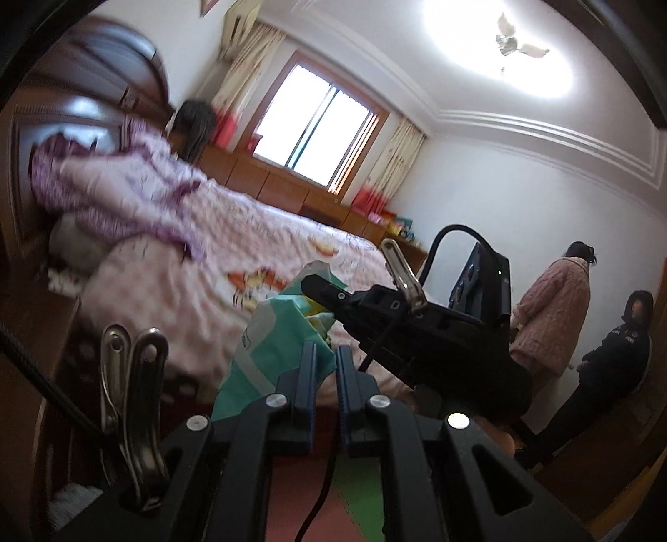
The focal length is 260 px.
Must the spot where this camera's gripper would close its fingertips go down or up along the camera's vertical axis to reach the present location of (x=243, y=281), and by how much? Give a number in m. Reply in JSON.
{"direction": "up", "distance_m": 0.041}

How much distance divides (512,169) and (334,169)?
240.1 cm

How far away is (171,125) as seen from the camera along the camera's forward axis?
182.4cm

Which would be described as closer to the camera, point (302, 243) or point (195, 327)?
point (195, 327)

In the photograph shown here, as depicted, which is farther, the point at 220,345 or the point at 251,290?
the point at 251,290

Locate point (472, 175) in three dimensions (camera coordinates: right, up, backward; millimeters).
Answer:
(1918, 1383, -2627)

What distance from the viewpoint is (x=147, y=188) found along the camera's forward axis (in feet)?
2.22

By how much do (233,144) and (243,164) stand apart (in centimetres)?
40.4

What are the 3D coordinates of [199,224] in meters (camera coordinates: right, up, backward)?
(-0.402, 0.195, -0.755)

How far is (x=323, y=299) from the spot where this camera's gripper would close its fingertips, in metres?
0.05

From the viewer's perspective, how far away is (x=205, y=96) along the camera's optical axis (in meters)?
2.09

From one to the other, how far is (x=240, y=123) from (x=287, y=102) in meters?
0.68

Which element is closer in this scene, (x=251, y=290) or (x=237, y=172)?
(x=251, y=290)

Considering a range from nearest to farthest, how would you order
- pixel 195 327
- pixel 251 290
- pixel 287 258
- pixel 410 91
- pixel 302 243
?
pixel 195 327 < pixel 251 290 < pixel 287 258 < pixel 302 243 < pixel 410 91

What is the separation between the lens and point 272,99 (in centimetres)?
249.2

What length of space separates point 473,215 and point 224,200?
270.0 centimetres

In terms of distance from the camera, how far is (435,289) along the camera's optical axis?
2.79 m

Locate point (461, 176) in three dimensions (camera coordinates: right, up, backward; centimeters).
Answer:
(182.1, 139.7, -276.7)

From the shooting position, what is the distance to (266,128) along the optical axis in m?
2.71

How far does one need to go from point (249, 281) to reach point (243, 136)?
9.038 feet

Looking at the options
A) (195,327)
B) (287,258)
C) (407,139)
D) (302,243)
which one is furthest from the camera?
(407,139)

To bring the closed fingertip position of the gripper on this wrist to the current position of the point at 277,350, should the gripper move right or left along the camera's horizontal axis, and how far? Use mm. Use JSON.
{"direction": "left", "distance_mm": 25}

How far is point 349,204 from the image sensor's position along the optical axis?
11.670 ft

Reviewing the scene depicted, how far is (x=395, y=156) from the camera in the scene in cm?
335.3

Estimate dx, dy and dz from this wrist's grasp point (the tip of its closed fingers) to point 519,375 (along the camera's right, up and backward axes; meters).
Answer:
(0.101, -0.012, 0.035)

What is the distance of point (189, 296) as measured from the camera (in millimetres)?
415

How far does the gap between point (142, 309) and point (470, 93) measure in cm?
334.2
